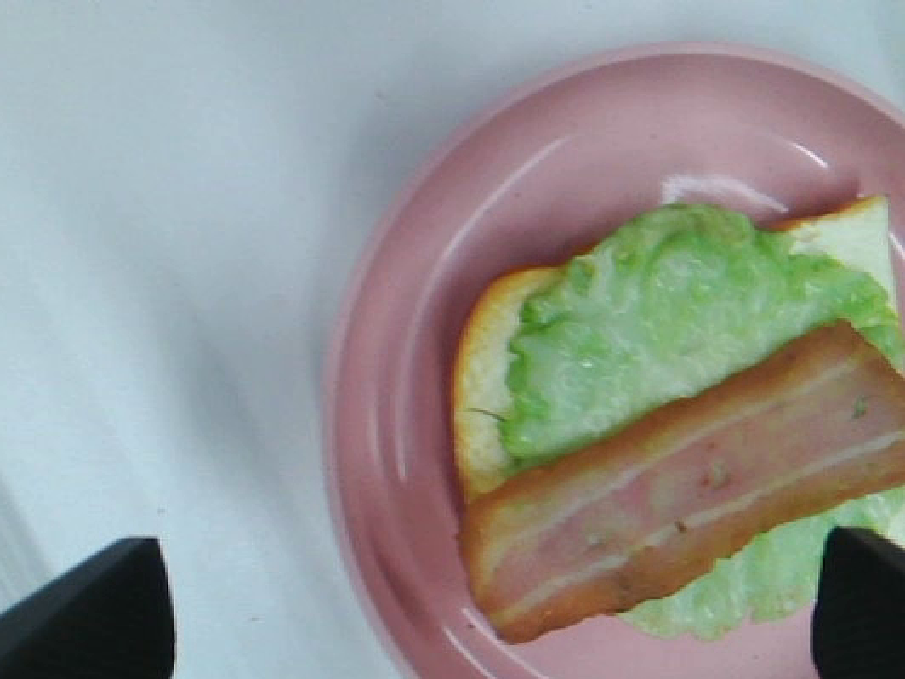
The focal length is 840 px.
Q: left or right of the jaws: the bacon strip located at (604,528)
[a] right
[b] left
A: a
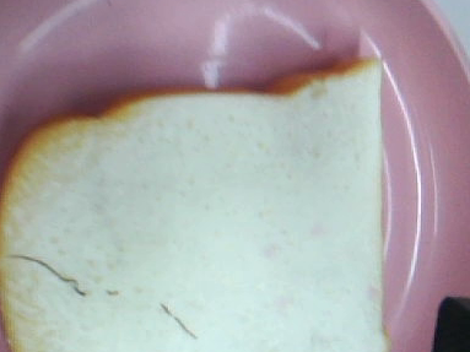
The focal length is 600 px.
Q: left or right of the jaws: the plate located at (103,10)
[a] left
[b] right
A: a
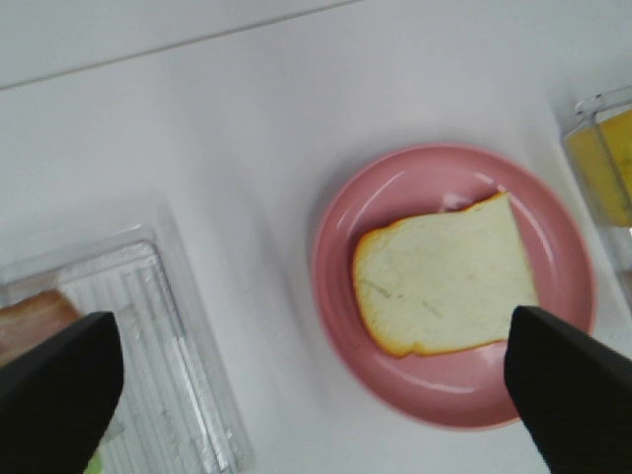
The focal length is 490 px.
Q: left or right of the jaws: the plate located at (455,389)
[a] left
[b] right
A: b
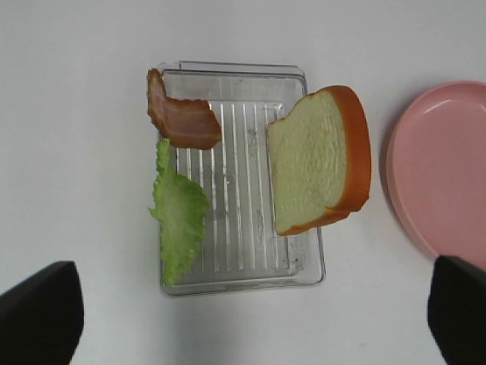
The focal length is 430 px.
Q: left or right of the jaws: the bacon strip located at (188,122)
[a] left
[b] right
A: a
